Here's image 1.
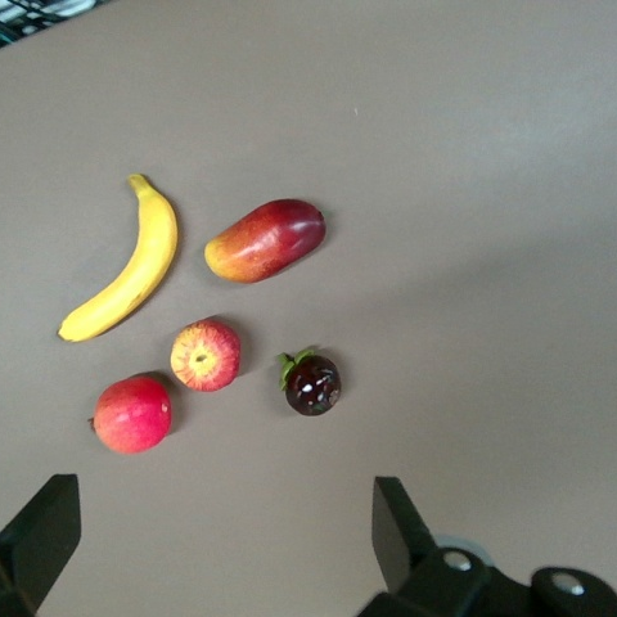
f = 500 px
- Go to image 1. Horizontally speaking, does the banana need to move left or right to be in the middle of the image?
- Right
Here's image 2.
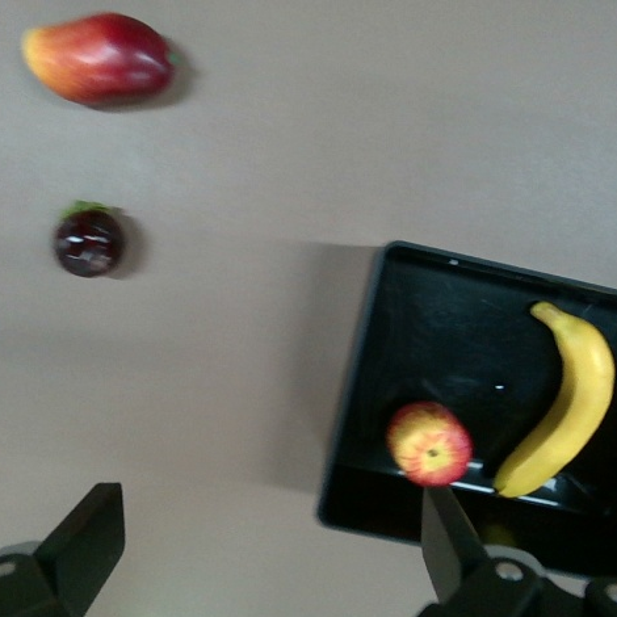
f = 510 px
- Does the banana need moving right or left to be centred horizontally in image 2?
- Left
